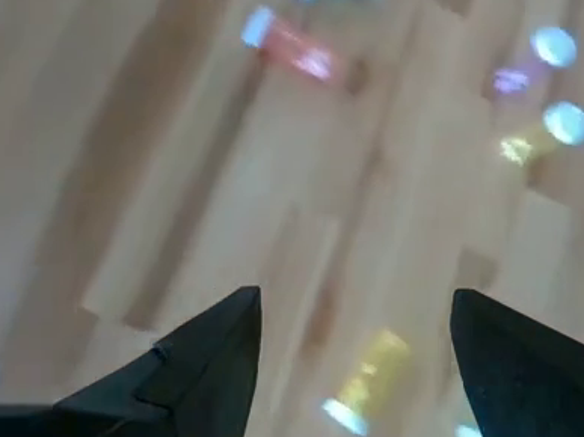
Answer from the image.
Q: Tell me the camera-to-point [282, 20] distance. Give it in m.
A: 0.366 m
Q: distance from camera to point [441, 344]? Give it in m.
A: 0.343 m
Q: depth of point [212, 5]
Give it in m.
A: 0.356 m
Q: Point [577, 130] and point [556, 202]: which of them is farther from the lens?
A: point [556, 202]
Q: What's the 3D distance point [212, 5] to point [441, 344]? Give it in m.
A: 0.294 m
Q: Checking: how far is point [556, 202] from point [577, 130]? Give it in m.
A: 0.078 m
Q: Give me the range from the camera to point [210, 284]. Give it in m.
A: 0.317 m
